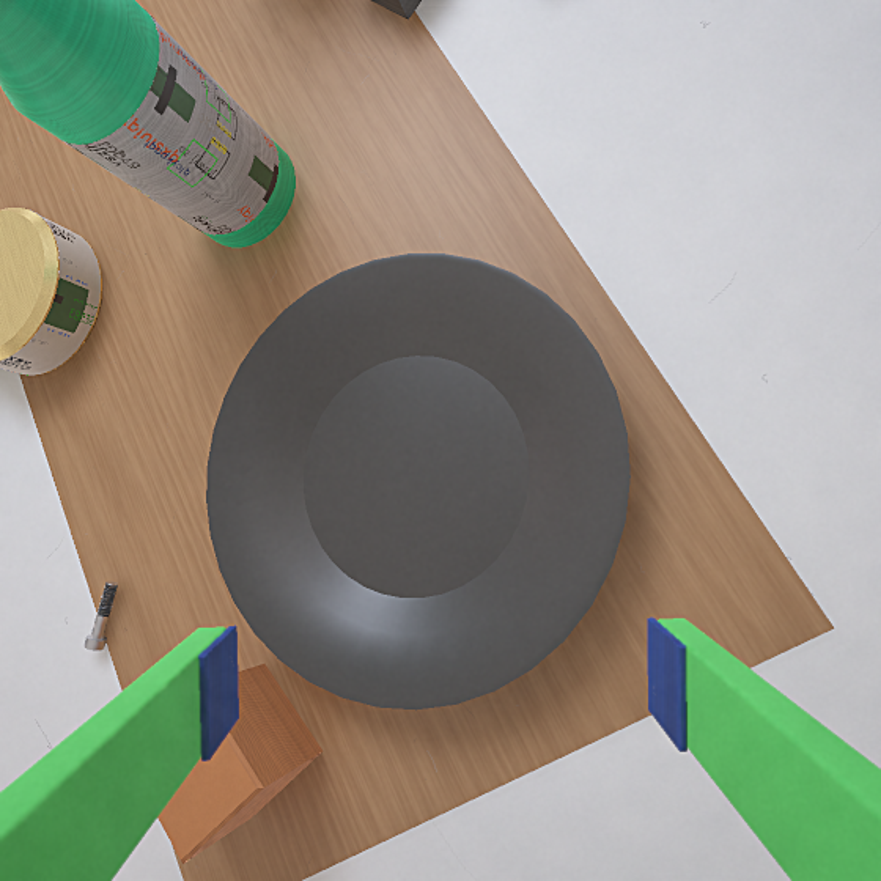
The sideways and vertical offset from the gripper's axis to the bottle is 4.3 inches left and 6.4 inches up.
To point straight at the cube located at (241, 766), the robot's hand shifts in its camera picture down.
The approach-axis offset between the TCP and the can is 7.8 inches.
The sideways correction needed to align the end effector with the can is 7.8 inches left.
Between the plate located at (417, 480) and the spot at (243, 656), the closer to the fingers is the plate.
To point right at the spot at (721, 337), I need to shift 4.2 inches right and 3.2 inches up.
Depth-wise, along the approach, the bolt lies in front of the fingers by 7.4 inches.
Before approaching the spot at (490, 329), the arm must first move 0.8 inches right and 3.4 inches up.
